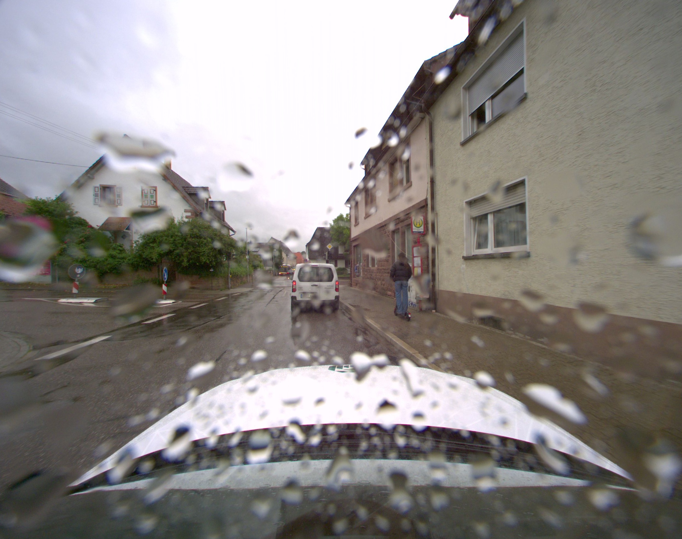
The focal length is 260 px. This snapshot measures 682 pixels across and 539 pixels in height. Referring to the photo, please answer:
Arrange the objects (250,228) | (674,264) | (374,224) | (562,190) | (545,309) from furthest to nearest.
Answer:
(250,228), (374,224), (545,309), (562,190), (674,264)

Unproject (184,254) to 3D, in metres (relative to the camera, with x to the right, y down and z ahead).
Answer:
(-10.58, -0.91, 16.73)

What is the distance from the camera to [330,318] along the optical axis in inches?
351

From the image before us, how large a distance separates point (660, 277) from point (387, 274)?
9229 millimetres

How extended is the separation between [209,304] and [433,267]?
17.6m

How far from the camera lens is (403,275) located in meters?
7.06

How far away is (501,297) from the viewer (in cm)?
535

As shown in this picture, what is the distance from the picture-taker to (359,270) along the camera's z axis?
60.9 ft

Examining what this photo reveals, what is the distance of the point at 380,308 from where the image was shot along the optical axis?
30.3 ft

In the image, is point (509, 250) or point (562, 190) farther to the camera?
point (509, 250)

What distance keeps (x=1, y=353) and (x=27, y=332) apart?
1913 mm

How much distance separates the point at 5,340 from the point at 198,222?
13.9 meters

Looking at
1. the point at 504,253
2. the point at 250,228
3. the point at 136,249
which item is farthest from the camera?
the point at 250,228

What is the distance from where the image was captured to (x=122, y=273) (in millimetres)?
18177

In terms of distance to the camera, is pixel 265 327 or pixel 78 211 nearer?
pixel 265 327

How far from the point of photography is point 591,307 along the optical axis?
3.73 meters

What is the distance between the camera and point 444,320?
6.74m

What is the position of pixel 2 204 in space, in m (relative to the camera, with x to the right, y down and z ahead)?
(-27.04, -4.95, 20.12)

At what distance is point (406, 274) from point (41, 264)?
24020mm

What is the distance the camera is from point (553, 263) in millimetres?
4277

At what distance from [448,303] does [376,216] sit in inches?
290

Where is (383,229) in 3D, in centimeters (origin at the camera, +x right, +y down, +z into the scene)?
(187, -189, 1257)

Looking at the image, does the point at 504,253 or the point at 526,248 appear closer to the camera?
the point at 526,248
